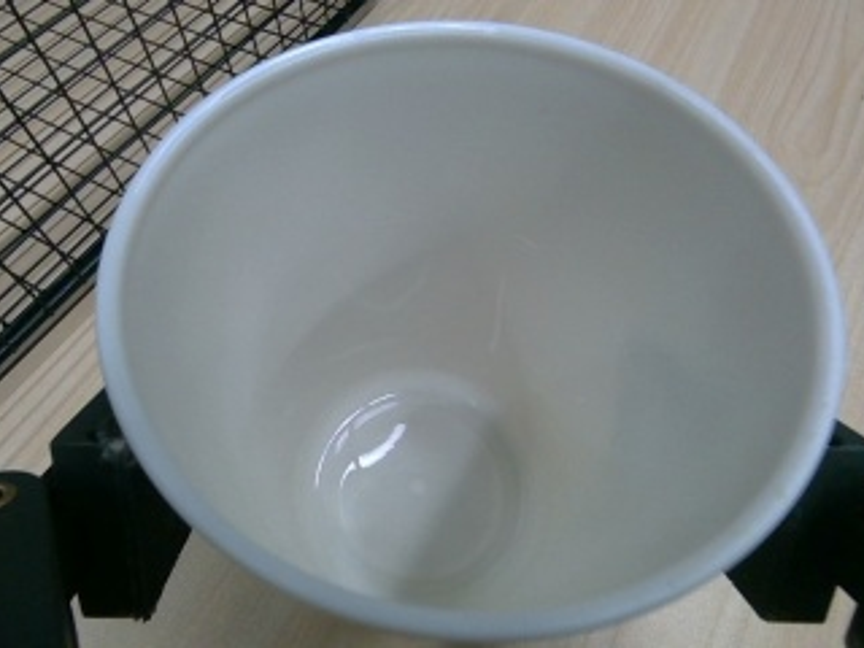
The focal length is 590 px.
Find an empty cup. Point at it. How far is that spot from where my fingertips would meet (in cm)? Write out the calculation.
Where the fingertips would meet: at (425, 363), depth ≈ 11.4 cm
Empty cup: at (479, 271), depth ≈ 9.2 cm
Ahead = object depth - fingertip depth = 9.2 - 11.4 = -2.2 cm
Right of the fingertips ≈ 0.7 cm
Down from the fingertips ≈ -1.6 cm
Total distance = √(ahead² + right² + down²) = √((-2.2)² + 0.7² + (-1.6)²) = 2.8 cm
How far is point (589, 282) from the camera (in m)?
0.080
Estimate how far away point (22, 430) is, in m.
0.159
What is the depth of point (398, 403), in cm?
12.4
